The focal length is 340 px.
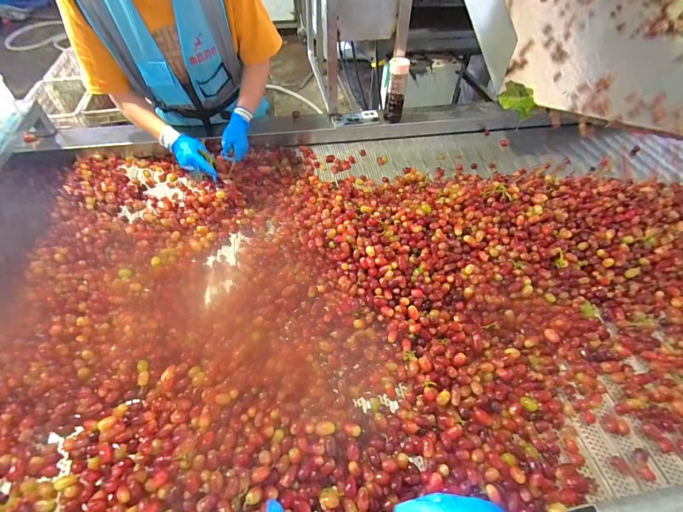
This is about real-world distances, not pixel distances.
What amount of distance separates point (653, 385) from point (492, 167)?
72.3cm

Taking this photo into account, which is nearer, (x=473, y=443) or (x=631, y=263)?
(x=473, y=443)

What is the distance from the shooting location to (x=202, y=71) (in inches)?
37.89

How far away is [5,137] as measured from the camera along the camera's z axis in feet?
2.939

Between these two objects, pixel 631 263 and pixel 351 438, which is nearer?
pixel 351 438

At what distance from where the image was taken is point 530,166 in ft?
3.712

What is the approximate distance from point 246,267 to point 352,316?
28.9 centimetres

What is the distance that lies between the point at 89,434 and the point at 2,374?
0.764ft

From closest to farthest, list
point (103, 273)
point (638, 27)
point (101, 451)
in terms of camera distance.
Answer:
1. point (101, 451)
2. point (103, 273)
3. point (638, 27)

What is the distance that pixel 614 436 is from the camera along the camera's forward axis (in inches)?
24.72

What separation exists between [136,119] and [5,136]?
1.034 feet

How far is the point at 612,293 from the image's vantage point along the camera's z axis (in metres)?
0.814

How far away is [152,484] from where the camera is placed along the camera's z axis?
0.532 meters

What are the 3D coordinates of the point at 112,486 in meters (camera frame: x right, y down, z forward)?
(-0.359, 0.362, 0.534)

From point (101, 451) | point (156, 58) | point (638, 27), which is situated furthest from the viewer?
point (638, 27)

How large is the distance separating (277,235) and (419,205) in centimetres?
38.9

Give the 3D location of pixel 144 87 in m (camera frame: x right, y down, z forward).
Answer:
(-0.563, -0.483, 0.972)

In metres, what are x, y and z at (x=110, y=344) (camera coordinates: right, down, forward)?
(-0.469, 0.179, 0.690)

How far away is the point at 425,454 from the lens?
58.2 centimetres

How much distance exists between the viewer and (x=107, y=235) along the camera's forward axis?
2.900 ft

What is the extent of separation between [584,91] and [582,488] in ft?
3.623

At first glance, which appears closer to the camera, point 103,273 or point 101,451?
point 101,451

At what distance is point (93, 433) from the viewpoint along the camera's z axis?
590mm
